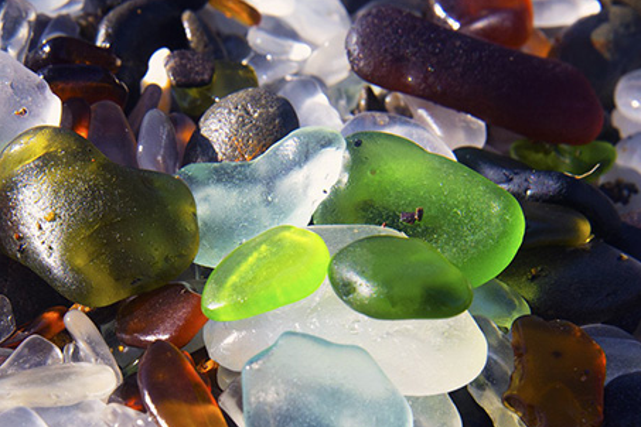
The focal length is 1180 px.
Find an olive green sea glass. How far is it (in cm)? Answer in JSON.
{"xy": [428, 204], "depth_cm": 12.1}
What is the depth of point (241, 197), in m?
0.124
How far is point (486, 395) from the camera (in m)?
0.119
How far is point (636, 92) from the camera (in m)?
0.154
